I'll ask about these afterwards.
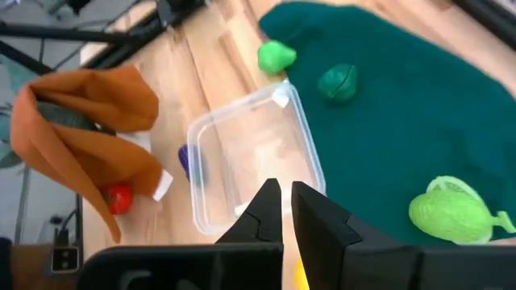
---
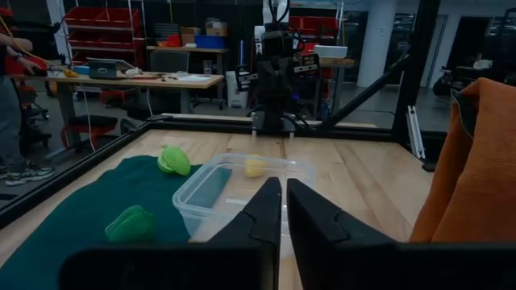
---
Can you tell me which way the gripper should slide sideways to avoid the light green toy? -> right
